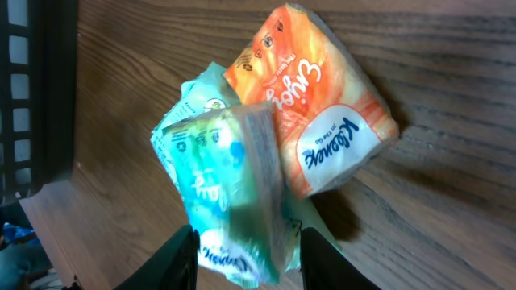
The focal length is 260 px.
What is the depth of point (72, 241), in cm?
38.7
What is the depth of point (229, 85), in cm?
13.9
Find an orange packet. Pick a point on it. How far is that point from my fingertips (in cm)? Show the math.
Where the fingertips would meet: at (255, 239), depth ≈ 9.5 cm
Orange packet: at (296, 71), depth ≈ 11.3 cm
Forward = object depth − fingertip depth = 11.3 − 9.5 = 1.8 cm
Right of the fingertips ≈ 1.8 cm
Down from the fingertips ≈ -6.6 cm
Distance = √(forward² + right² + down²) = √(1.8² + 1.8² + (-6.6)²) = 7.1 cm
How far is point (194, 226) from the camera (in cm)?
12.4
